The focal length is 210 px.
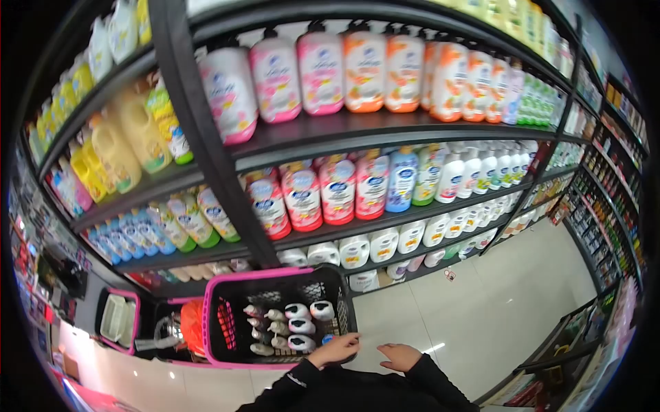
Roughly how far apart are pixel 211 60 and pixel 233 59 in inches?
1.88

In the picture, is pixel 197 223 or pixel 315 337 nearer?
pixel 197 223

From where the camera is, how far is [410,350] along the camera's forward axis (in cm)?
38.1

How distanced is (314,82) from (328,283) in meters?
0.711

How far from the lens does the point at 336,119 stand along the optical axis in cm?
52.1

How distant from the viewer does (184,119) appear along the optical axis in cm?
29.9

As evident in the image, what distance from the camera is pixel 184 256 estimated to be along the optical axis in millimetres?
665

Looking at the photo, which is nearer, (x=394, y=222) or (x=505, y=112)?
(x=505, y=112)

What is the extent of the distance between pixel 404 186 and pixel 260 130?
1.489ft

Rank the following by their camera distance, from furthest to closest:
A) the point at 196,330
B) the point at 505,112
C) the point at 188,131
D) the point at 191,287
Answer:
the point at 191,287 > the point at 196,330 > the point at 505,112 > the point at 188,131

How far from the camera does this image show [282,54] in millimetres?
363

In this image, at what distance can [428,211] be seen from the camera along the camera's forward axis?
2.456 ft

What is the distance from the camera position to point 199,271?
80.6cm

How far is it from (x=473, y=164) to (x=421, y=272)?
0.879m

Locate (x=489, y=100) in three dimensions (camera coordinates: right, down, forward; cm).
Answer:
(45.9, -31.7, 42.6)

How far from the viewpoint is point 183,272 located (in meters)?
0.827

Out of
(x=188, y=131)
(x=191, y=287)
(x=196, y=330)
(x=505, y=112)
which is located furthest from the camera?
(x=191, y=287)

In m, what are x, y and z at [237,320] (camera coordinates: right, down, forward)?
(-0.421, 0.494, 0.774)

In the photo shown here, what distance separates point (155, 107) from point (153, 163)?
5.93 inches

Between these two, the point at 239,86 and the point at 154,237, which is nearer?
the point at 239,86

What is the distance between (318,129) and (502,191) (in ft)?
2.987

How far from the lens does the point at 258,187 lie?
49.9 centimetres

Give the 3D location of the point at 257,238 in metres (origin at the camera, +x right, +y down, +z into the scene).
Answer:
(-0.235, 0.092, 0.630)
